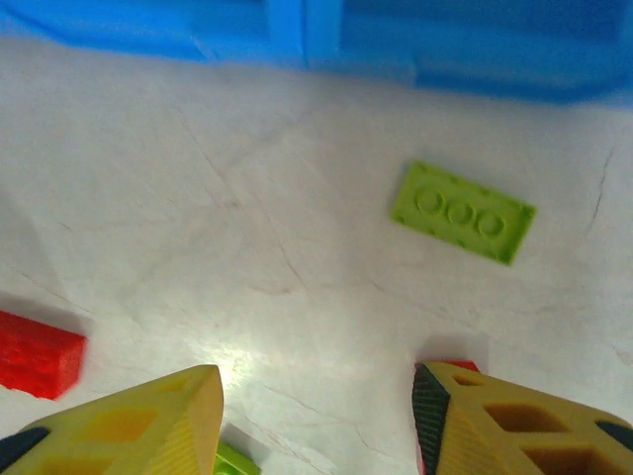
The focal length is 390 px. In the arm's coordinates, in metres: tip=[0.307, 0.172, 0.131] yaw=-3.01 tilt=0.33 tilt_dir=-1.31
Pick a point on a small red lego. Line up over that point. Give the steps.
Small red lego: pixel (41, 355)
Spot straight below the gripper: (326, 275)
Gap right in the picture ≈ -0.155 m
Gap up in the picture ≈ -0.040 m
Picture right, in the arm's axes = (cos(yaw), sin(yaw)) = (cos(-3.01), sin(-3.01)) = (-0.991, -0.131)
Picture up, in the arm's axes = (-sin(yaw), cos(yaw)) = (0.131, -0.991)
Move = gap right × picture right + gap up × picture up = -0.155 × (-0.991, -0.131) + (-0.040) × (0.131, -0.991) = (0.148, 0.060) m
New position = tip + move = (0.307, 0.172) + (0.148, 0.060) = (0.455, 0.232) m
Length of the move = √(0.148² + 0.060²) = 0.160 m
Lined up before moving (within 0.02 m)? 0.160 ≥ 0.02, so no
